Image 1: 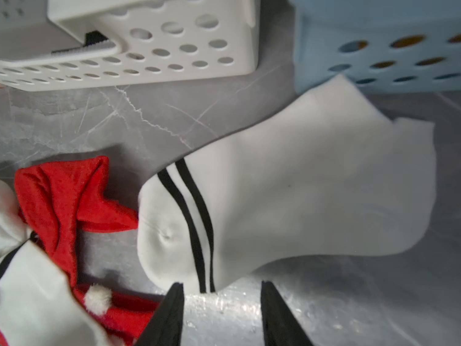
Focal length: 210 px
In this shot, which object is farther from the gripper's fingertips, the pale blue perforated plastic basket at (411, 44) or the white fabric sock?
the pale blue perforated plastic basket
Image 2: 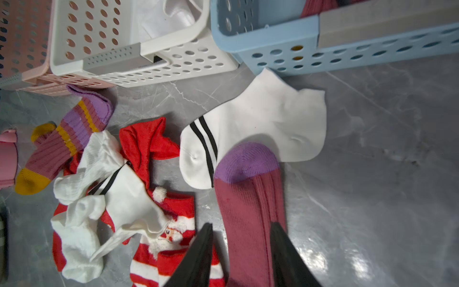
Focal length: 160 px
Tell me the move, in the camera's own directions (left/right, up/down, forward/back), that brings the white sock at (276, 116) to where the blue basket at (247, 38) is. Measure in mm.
left by 35 mm; up by 35 mm; back by 70 mm
